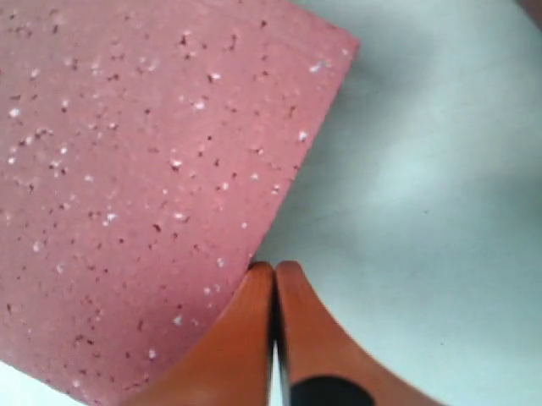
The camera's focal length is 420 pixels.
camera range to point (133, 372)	11.4 centimeters
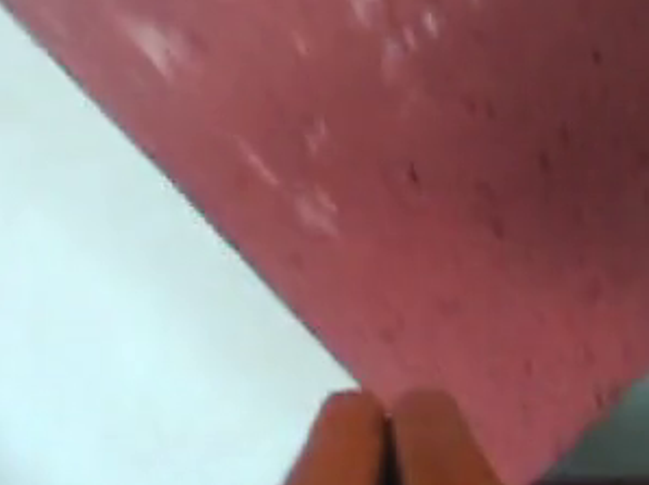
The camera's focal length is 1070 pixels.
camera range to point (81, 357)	22.9 centimeters
